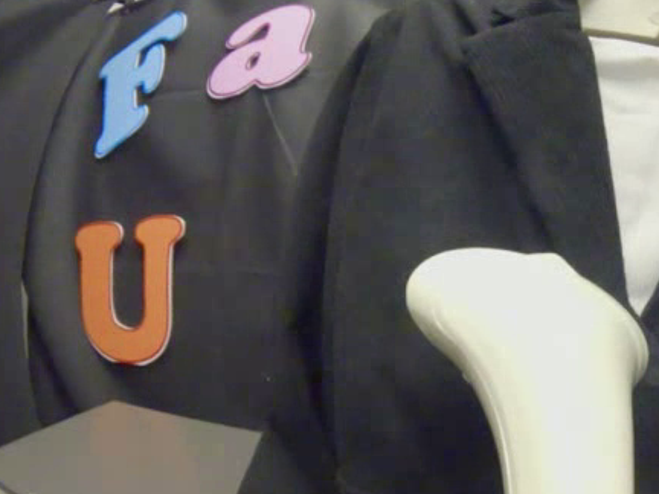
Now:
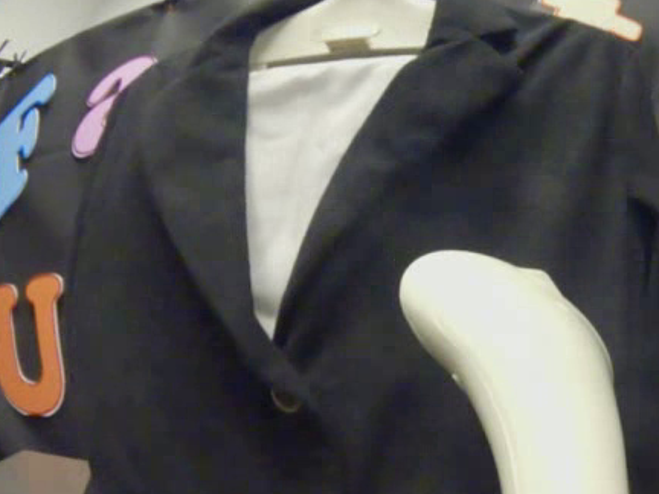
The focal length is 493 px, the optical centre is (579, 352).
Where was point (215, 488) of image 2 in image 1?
hidden
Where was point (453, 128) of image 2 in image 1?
out of view
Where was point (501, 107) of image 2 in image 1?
out of view
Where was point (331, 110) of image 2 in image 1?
out of view
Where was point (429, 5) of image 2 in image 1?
out of view
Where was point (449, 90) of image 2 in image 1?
out of view
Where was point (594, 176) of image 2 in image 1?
out of view
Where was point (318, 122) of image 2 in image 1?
out of view
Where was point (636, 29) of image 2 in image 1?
out of view
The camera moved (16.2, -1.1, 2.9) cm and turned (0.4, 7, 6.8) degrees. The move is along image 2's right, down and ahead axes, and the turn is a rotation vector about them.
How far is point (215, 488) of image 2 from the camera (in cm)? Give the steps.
Match in image 1: hidden, so can't triangulate
Estimated depth ≈ 19.9 cm
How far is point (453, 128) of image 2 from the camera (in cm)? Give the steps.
Match in image 1: out of view, so can't triangulate
Estimated depth ≈ 23.2 cm
